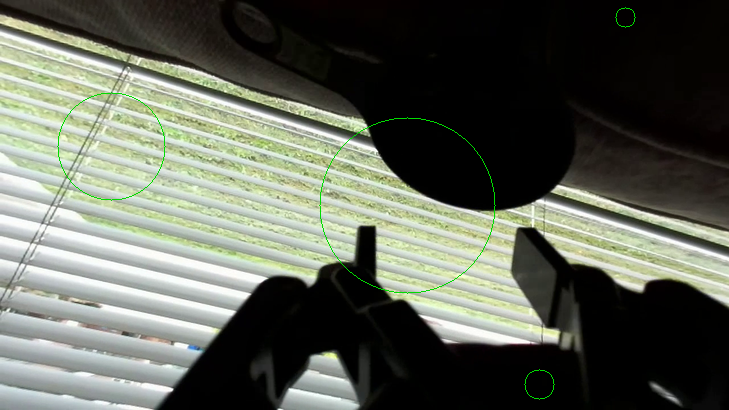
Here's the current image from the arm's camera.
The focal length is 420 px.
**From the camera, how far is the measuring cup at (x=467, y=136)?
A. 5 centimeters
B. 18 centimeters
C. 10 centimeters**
B. 18 centimeters

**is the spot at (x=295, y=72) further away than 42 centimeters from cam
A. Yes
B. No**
B. No

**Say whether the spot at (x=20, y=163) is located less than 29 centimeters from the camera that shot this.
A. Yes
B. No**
B. No

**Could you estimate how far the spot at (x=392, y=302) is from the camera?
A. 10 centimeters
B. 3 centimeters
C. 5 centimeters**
A. 10 centimeters

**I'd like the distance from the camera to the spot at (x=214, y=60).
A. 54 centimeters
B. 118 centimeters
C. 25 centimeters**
C. 25 centimeters

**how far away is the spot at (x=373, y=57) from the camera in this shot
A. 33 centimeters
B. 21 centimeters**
B. 21 centimeters

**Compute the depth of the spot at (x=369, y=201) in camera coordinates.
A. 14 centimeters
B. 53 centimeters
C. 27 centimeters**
B. 53 centimeters

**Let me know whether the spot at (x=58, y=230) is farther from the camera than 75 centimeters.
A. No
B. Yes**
A. No

